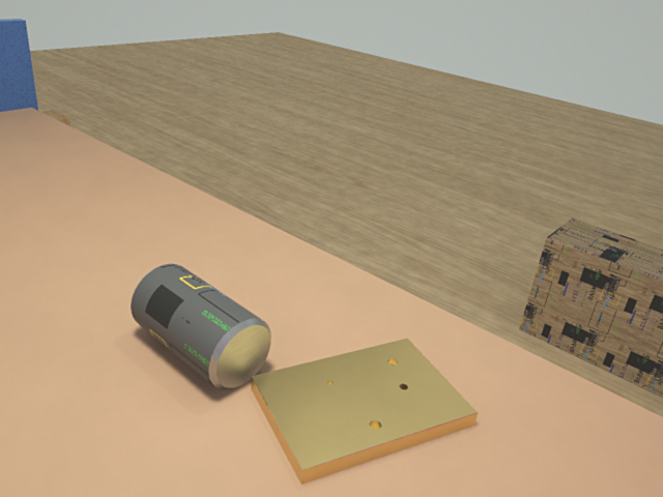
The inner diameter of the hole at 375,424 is 0.01m.
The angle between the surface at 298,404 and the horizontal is 0 degrees.
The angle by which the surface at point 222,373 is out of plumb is 0 degrees.
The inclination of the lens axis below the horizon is 28 degrees.
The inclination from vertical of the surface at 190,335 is 28 degrees.
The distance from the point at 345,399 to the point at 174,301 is 0.16m.
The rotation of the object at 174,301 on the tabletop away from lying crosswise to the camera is 42 degrees.
